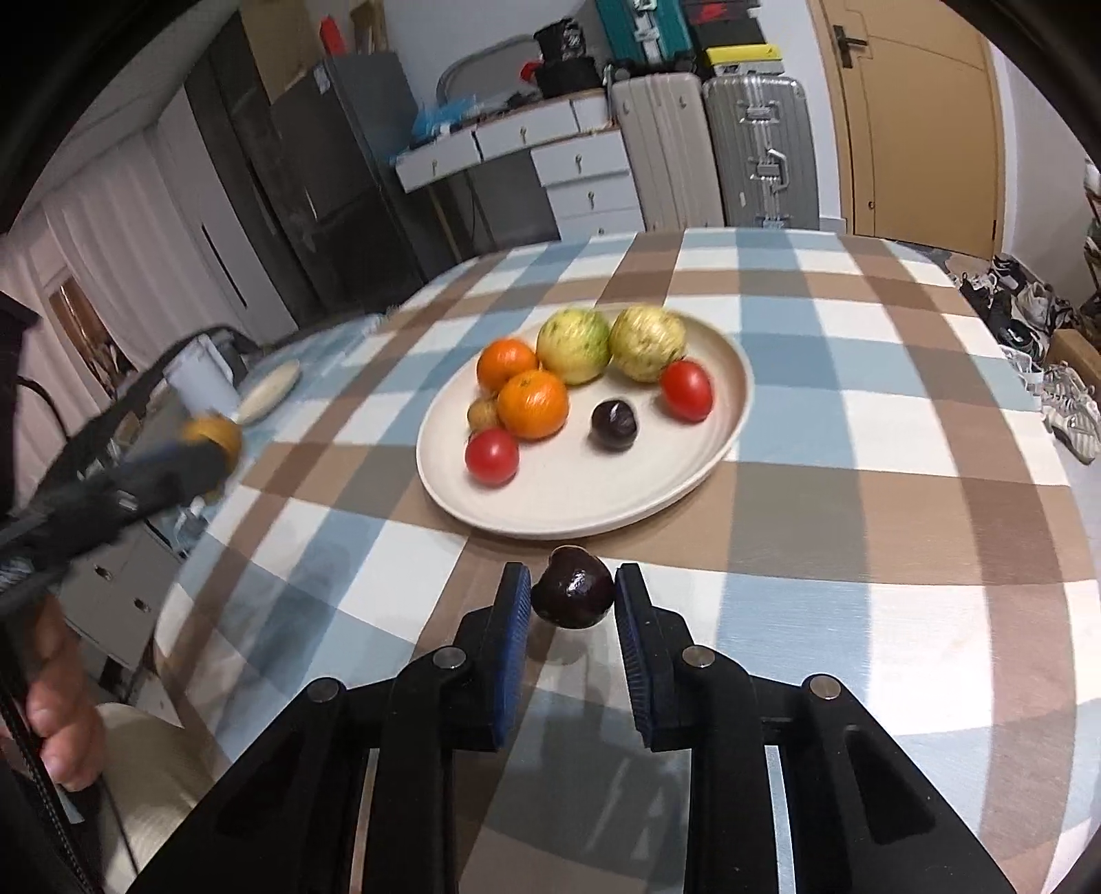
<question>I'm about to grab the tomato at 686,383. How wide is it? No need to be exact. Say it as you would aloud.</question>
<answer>one inch</answer>
